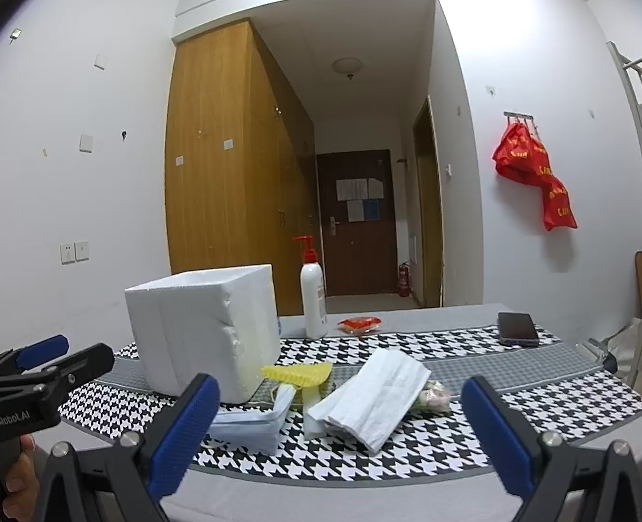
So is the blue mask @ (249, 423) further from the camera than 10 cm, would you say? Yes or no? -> Yes
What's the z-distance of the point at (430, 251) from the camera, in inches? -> 111.8 in or so.
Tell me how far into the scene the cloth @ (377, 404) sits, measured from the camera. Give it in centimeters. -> About 25.5 cm from the camera.
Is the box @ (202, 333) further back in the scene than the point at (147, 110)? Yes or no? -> No
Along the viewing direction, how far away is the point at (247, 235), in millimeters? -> Maybe 1631 mm.
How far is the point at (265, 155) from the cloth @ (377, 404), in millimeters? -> Roughly 1967 mm.
